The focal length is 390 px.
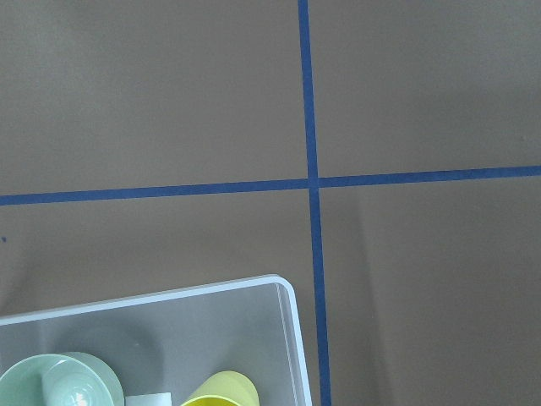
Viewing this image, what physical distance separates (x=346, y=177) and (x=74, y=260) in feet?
0.940

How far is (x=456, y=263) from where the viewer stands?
38.1 cm

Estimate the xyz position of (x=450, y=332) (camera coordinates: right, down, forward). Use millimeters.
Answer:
(173, 122, 377)

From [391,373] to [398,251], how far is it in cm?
11.7

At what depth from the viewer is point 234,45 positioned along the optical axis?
40.5cm

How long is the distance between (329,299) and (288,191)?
0.372 feet

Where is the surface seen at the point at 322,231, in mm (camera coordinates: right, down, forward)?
(51, 26, 389)

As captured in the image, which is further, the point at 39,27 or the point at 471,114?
the point at 39,27

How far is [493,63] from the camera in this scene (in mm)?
391

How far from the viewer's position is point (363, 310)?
382 mm

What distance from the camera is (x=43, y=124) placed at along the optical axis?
409 mm

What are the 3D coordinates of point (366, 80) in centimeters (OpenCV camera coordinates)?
(9.6, -12.5, 39.6)

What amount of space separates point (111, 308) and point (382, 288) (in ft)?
0.883

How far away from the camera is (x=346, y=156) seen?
392 mm

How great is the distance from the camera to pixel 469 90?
1.281ft

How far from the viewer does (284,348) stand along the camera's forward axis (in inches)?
15.04

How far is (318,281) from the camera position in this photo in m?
0.386

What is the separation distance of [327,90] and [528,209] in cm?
22.8

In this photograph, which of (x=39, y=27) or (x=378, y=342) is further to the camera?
(x=39, y=27)

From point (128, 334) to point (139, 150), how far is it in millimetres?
185

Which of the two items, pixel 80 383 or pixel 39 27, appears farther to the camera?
pixel 39 27
